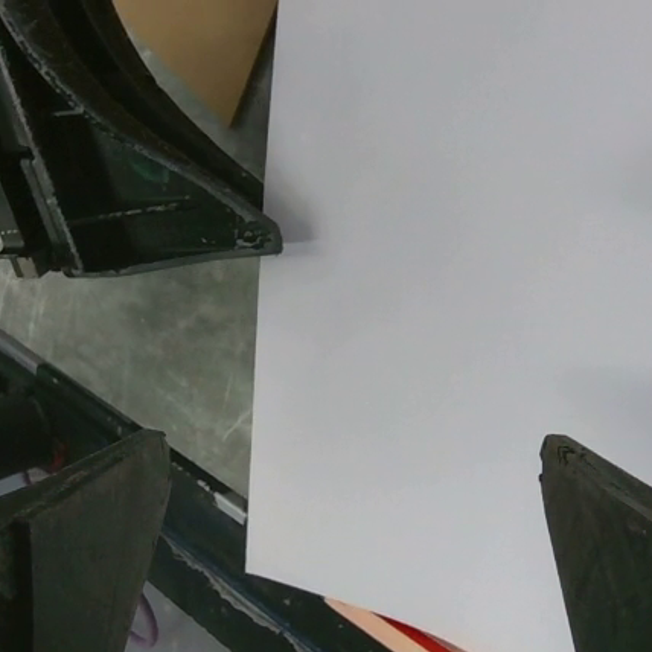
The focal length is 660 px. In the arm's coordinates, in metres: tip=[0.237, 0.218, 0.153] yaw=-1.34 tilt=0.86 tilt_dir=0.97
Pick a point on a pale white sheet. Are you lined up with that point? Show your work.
Pale white sheet: pixel (642, 212)
Where the gripper would land if it went straight down: (588, 331)
Gap right in the picture: about 0.016 m
Gap up in the picture: about 0.047 m
Picture right, in the arm's axes = (cos(yaw), sin(yaw)) = (cos(-1.34), sin(-1.34)) = (0.229, -0.973)
Picture up, in the arm's axes = (-sin(yaw), cos(yaw)) = (0.973, 0.229)
Move = gap right * picture right + gap up * picture up = 0.016 * (0.229, -0.973) + 0.047 * (0.973, 0.229) = (0.049, -0.005) m
New position = tip + move = (0.237, 0.218) + (0.049, -0.005) = (0.286, 0.213) m
Distance to move = sqrt(0.049^2 + (-0.005)^2) = 0.049 m
Lined up (within 0.02 m)? 0.049 >= 0.02, so no
